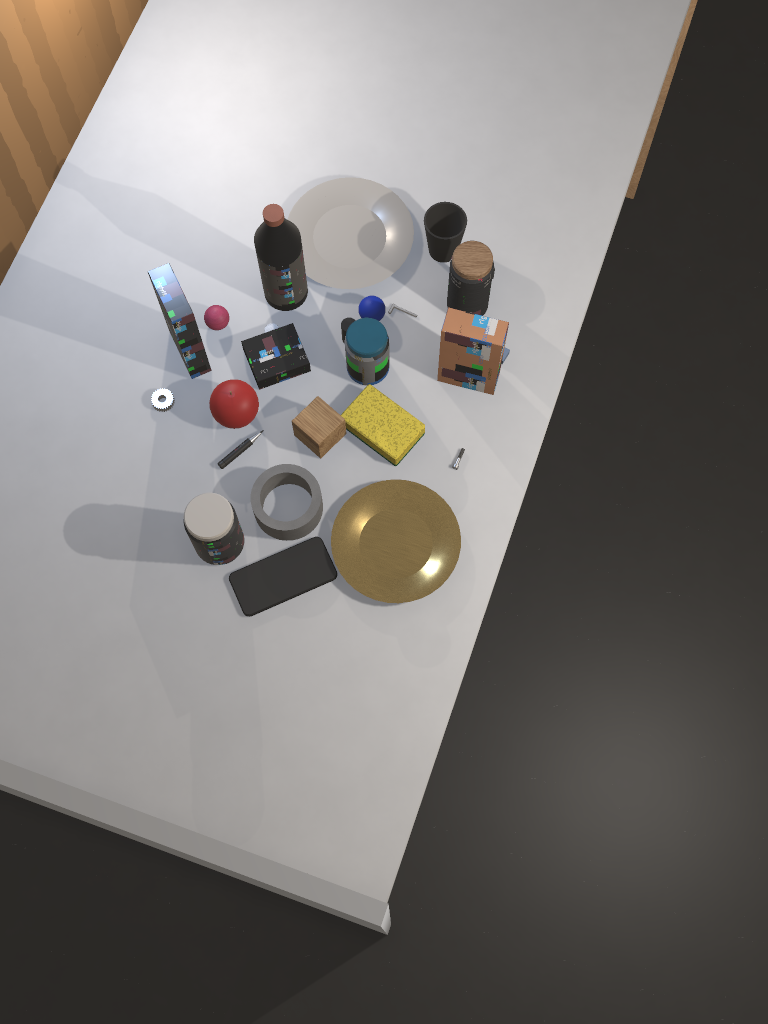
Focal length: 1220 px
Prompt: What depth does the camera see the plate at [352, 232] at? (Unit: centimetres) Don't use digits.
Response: one hundred ninety-eight centimetres

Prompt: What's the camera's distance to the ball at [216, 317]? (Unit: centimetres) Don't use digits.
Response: one hundred eighty-nine centimetres

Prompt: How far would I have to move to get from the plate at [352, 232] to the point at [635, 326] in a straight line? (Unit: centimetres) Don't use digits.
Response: ninety-six centimetres

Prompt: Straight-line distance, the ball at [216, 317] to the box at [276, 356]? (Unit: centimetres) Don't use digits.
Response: eleven centimetres

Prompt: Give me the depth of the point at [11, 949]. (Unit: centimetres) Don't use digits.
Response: two hundred twenty-nine centimetres

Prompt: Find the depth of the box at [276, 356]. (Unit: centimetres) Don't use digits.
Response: one hundred eighty-seven centimetres

